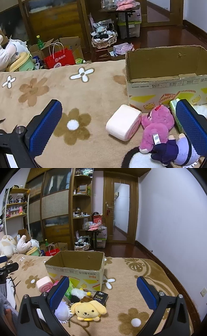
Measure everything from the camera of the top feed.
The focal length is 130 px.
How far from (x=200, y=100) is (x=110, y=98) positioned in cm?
25.4

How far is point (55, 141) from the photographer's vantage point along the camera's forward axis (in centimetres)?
31.7

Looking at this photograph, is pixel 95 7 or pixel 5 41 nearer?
pixel 5 41

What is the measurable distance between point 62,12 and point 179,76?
1.340m

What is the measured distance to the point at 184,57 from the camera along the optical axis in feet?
1.161

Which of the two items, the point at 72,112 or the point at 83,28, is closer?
the point at 72,112

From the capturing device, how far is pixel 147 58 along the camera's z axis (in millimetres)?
377

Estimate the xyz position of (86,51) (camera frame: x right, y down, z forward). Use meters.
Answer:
(-0.204, -0.364, 1.496)

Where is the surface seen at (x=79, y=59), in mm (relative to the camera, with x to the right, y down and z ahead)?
(-226, -220, 1210)

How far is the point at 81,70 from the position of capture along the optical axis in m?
0.530

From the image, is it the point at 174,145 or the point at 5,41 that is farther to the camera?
the point at 5,41

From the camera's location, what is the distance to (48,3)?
1.198m

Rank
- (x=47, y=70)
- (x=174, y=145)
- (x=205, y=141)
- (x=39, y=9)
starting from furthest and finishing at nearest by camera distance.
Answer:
(x=39, y=9) → (x=47, y=70) → (x=174, y=145) → (x=205, y=141)

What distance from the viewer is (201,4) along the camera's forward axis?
47.91 inches

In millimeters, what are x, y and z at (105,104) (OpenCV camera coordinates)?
(6, 59, 383)

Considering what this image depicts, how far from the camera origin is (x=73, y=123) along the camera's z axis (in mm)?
356

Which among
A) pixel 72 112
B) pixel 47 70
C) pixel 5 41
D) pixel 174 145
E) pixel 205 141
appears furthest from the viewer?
pixel 5 41

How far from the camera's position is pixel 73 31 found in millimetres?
1381

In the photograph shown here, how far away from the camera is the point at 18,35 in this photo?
1.441 meters

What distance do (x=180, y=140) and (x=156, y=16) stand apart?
2107 mm

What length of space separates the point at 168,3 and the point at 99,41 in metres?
1.390

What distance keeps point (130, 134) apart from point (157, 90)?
112 millimetres

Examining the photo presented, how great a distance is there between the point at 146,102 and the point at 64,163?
24.8cm
